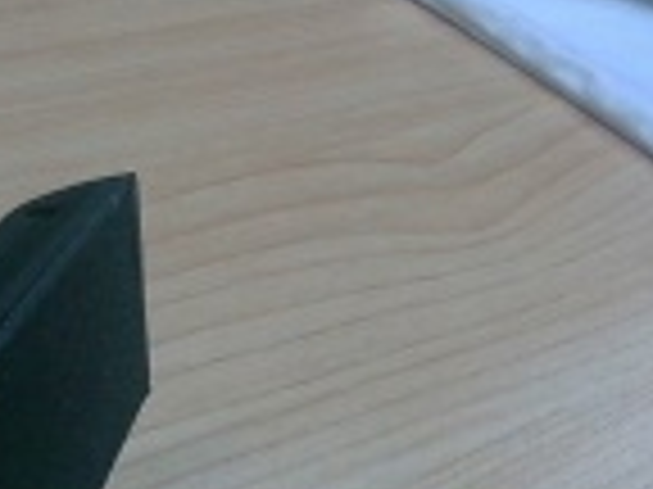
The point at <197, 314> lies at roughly 19 centimeters from the camera.
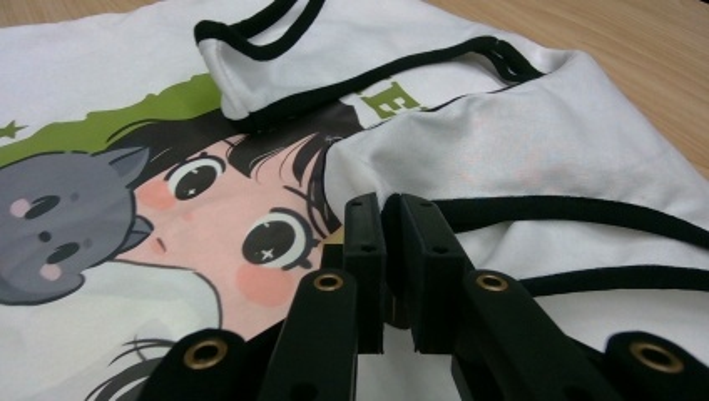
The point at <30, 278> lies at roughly 12 centimeters from the camera.
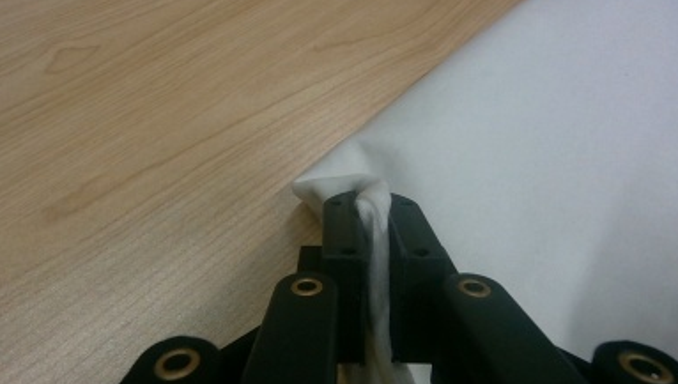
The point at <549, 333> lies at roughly 10 centimeters from the camera.
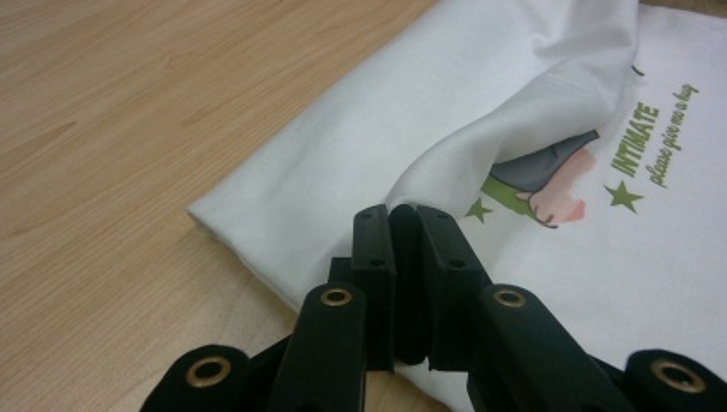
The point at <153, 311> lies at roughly 14 centimeters from the camera.
